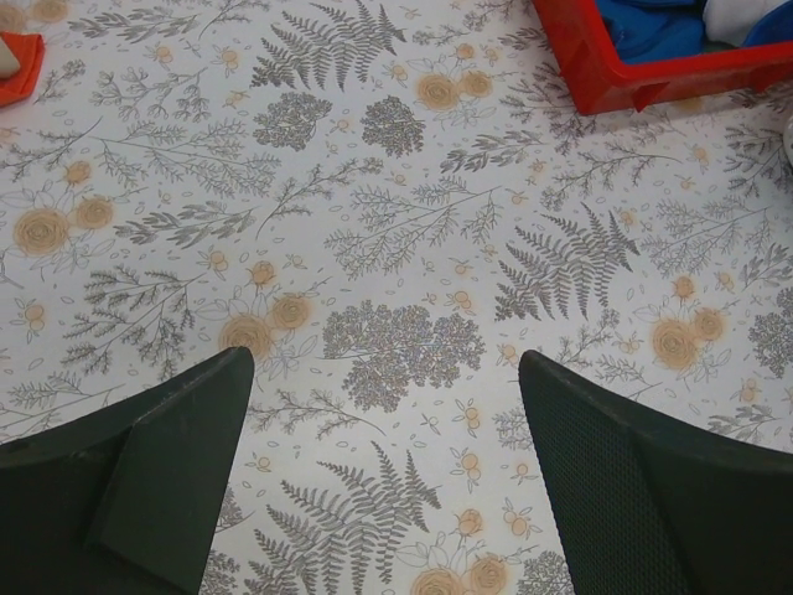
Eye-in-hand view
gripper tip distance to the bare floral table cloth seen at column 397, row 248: 10.6 in
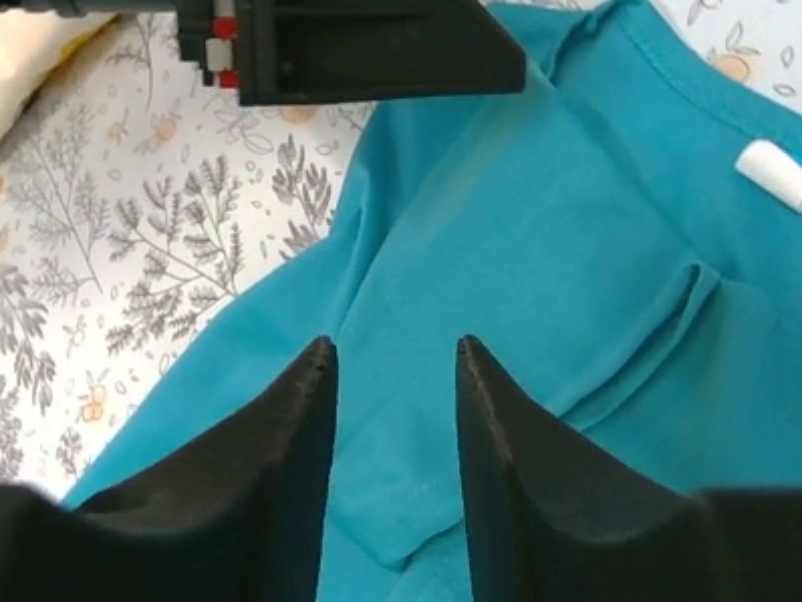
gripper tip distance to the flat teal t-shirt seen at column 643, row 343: 4.4 in
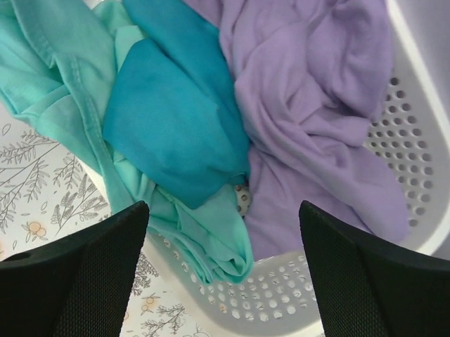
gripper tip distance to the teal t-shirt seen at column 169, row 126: 2.7 in
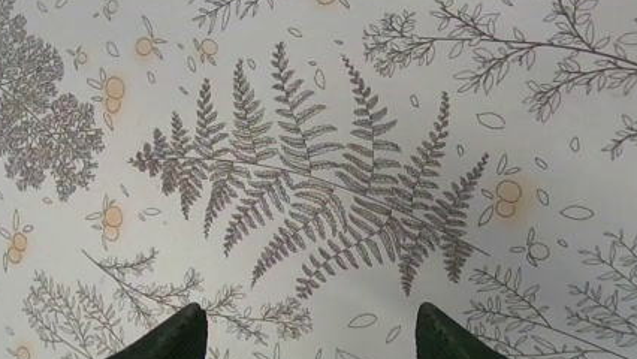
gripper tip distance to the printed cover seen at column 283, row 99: 4.8 in
